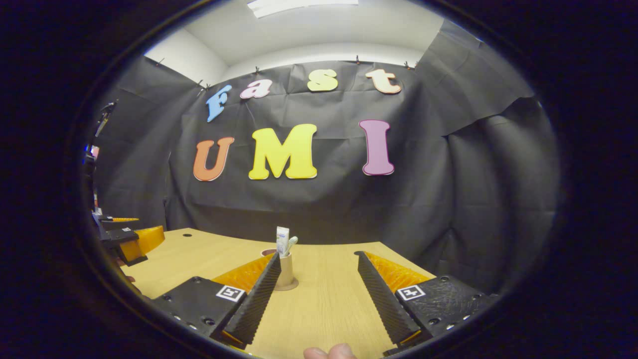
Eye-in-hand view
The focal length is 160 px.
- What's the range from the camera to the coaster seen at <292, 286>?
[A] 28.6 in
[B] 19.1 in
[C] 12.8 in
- C
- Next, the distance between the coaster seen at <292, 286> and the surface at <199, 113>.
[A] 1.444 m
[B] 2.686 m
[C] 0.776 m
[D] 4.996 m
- A
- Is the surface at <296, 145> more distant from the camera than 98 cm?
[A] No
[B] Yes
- A
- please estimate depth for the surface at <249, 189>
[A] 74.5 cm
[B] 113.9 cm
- A
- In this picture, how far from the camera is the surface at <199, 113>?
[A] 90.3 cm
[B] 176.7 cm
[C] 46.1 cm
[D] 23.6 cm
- A
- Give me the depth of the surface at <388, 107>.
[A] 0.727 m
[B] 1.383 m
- A
